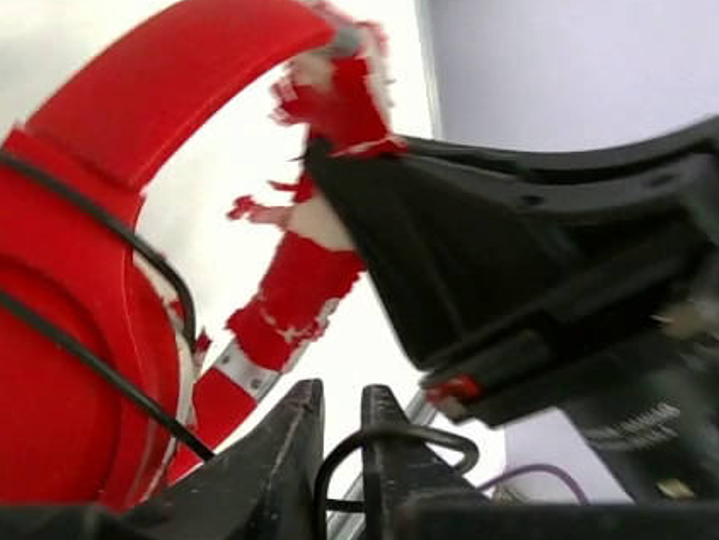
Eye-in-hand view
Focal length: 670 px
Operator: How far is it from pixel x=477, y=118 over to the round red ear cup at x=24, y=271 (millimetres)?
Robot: About 496 millimetres.
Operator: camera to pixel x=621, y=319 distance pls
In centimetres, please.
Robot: About 17 centimetres.
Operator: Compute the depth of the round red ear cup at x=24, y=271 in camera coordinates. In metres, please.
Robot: About 0.12 metres.
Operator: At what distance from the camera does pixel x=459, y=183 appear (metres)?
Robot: About 0.19 metres.
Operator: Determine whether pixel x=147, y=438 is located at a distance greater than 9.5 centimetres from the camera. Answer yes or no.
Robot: Yes.
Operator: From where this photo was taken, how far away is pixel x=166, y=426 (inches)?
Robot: About 5 inches.
